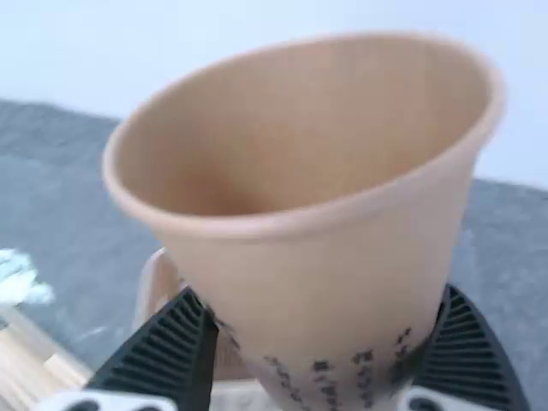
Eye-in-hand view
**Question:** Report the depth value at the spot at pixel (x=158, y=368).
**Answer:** 8.3 cm.

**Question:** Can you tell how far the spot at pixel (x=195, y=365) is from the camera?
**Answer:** It's roughly 8.7 cm from the lens.

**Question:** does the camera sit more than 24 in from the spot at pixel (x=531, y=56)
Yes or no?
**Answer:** no

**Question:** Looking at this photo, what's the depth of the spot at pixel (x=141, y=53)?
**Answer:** 42.4 cm or so.

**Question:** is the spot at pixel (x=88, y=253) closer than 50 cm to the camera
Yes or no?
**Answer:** yes

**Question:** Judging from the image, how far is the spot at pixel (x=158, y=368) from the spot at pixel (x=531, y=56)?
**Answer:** My estimate is 42.7 cm.

